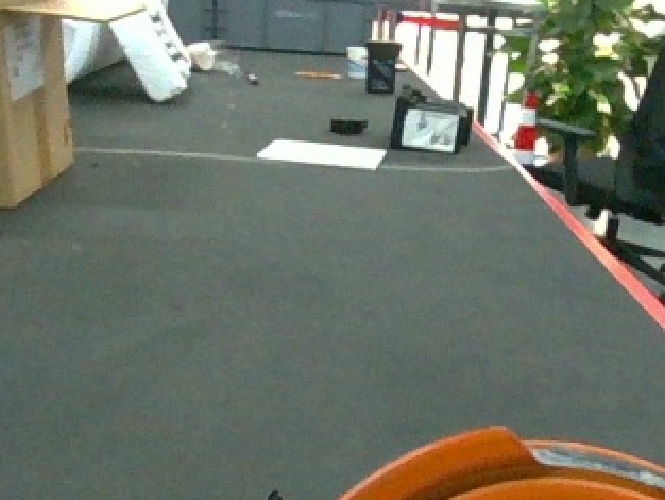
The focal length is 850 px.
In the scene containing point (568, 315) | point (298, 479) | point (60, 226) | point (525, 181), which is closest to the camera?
point (298, 479)

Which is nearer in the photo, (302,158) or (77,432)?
(77,432)

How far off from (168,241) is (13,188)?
0.800ft

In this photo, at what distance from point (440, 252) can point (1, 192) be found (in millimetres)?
582

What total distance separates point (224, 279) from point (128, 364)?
8.92 inches

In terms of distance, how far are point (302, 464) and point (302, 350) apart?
195mm

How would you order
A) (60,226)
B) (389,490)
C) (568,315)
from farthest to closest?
(60,226) → (568,315) → (389,490)

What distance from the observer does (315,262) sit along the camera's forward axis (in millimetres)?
1033

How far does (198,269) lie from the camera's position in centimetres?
99.3

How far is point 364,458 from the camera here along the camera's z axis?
62.9 cm

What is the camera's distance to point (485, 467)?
68 millimetres

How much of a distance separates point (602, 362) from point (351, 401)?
0.870 feet

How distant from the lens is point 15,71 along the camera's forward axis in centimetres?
114.7

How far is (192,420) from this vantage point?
0.668m

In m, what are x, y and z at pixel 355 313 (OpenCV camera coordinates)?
(0.025, 0.069, 0.895)

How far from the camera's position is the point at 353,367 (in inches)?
30.61

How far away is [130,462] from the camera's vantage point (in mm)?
606

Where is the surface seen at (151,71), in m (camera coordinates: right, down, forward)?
(-0.399, -0.391, 1.959)

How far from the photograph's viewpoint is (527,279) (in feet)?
3.334

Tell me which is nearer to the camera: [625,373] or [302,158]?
[625,373]

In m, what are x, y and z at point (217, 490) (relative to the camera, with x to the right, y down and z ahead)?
(-0.079, 0.166, 0.579)

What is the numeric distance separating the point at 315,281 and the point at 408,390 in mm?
269

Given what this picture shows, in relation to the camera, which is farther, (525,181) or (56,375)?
(525,181)
